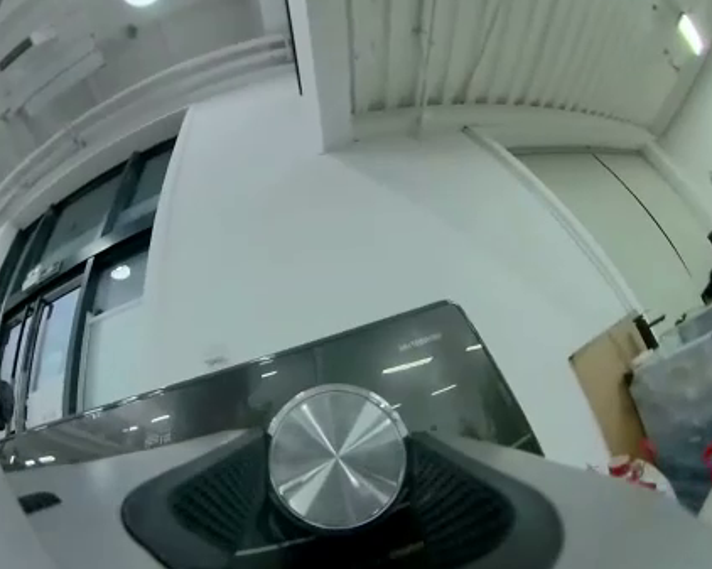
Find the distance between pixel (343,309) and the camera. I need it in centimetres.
approximately 103.0 cm

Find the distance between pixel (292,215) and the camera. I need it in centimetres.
approximately 133.5 cm

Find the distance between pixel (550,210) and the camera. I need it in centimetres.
approximately 142.2 cm

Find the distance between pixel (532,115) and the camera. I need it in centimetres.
approximately 198.7 cm

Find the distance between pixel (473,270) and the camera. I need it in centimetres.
approximately 114.1 cm

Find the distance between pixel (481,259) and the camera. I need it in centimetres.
approximately 118.1 cm

